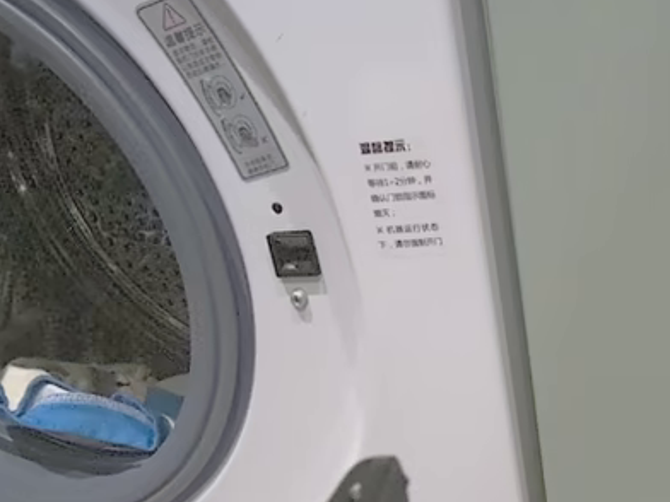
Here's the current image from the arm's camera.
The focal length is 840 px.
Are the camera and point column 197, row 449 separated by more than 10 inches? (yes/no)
Yes
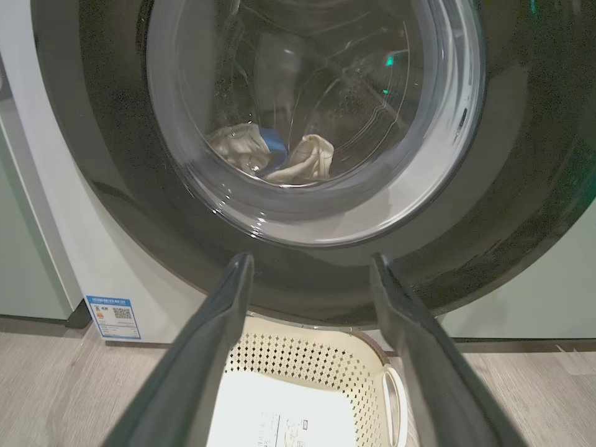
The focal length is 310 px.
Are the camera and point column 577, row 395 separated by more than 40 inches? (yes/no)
No
